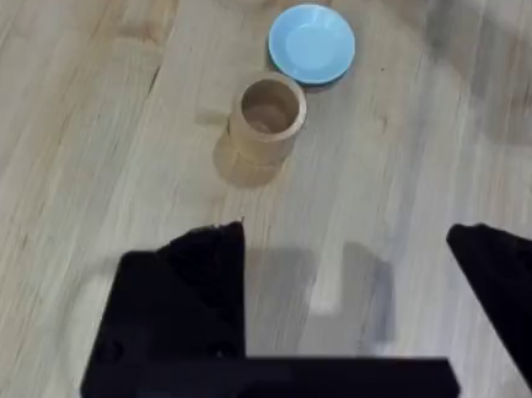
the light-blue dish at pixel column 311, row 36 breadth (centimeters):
7.8
